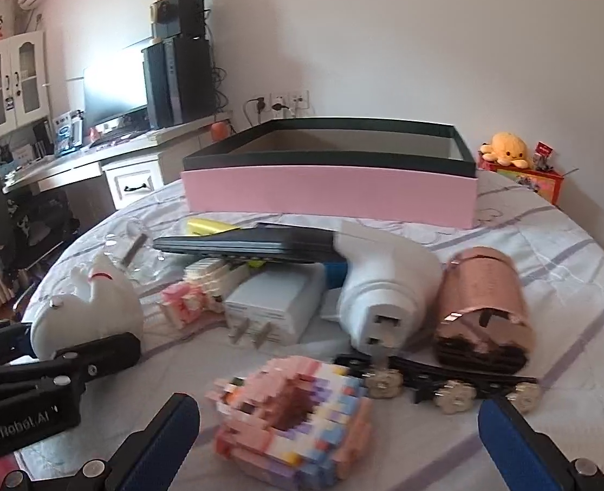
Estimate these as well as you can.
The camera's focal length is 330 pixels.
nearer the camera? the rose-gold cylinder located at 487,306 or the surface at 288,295 The rose-gold cylinder located at 487,306.
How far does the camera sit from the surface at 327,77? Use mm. About 1295 millimeters.
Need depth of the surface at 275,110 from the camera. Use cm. About 141.3 centimeters.
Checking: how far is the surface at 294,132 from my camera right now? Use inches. About 20.0 inches.
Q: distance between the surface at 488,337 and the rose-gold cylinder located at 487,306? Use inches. About 0.6 inches.
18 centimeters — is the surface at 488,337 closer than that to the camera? Yep.
